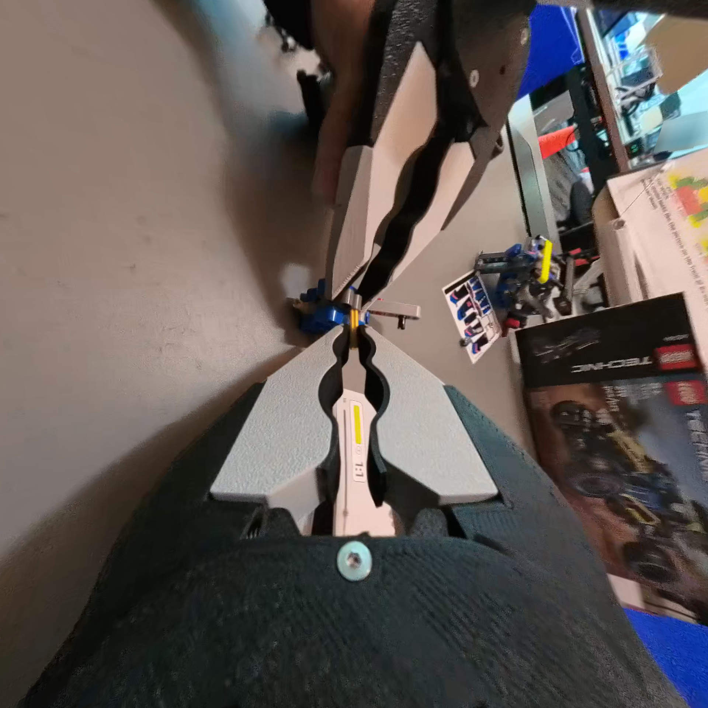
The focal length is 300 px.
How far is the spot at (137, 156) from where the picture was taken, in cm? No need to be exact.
13
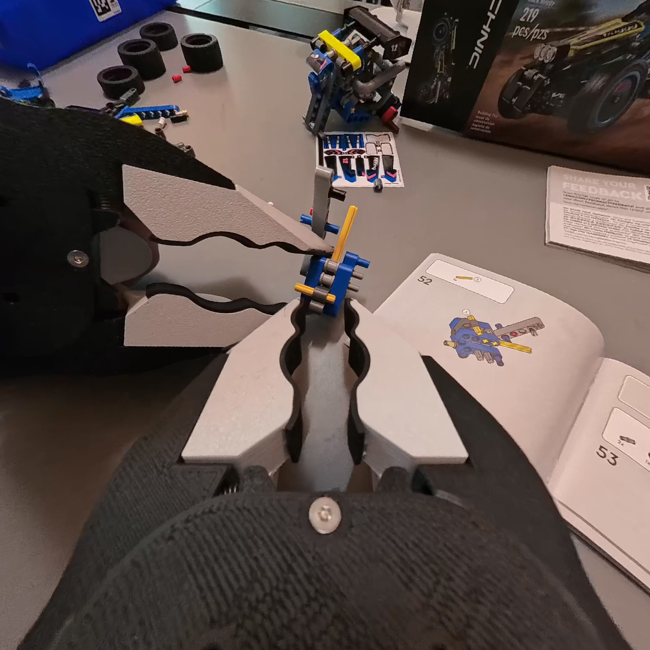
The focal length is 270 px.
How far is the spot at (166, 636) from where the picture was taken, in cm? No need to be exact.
4
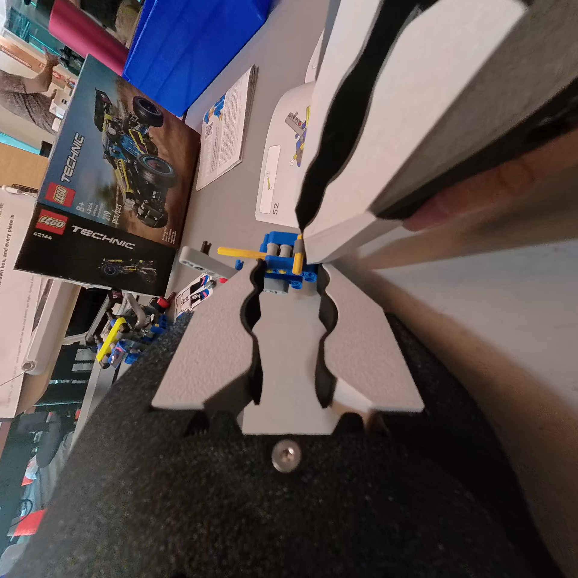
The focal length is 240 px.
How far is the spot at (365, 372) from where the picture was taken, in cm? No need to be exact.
7
